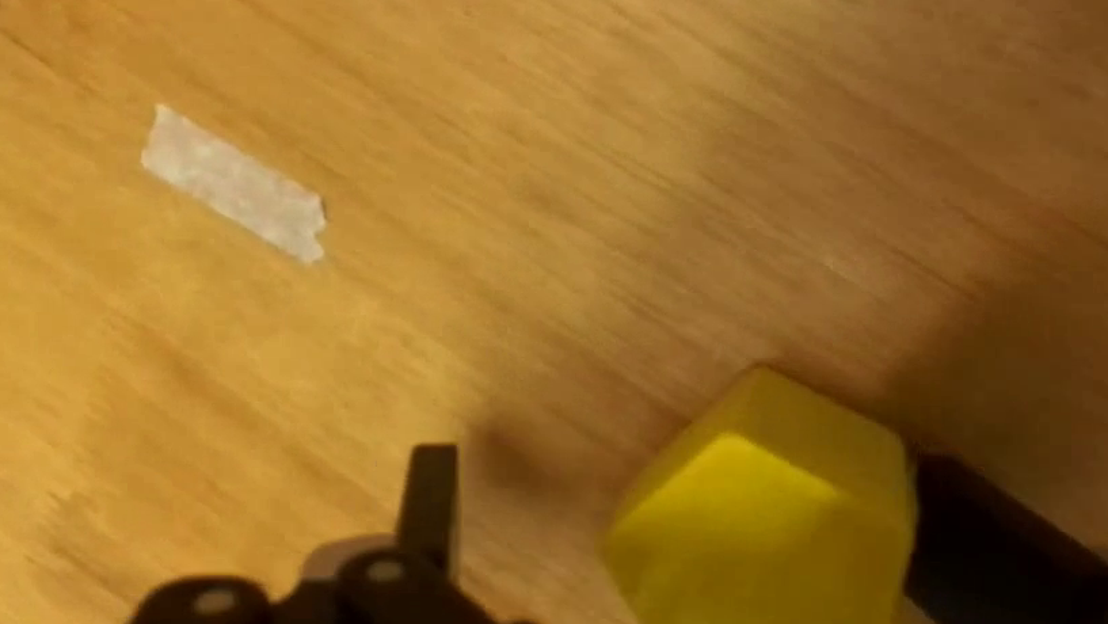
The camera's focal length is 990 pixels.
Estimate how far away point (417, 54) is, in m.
0.18
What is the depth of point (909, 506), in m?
0.14
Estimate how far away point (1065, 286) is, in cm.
15.3
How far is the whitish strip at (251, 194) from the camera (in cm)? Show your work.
True size ≈ 4.2 cm
Edges: (148, 134), (320, 235)
Size in the image = √((320 - 148)² + (235 - 134)²) = 199 px
Depth = focal length × true size / size in the image = 990 × 4.2 / 199 = 20.9 cm
